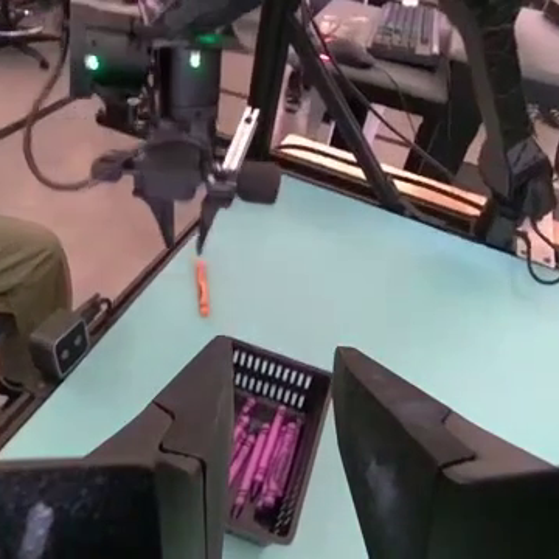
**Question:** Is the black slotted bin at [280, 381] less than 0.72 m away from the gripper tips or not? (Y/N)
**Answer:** Y

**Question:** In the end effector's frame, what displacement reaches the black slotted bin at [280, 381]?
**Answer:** right: 0.020 m, down: 0.188 m and forward: 0.305 m

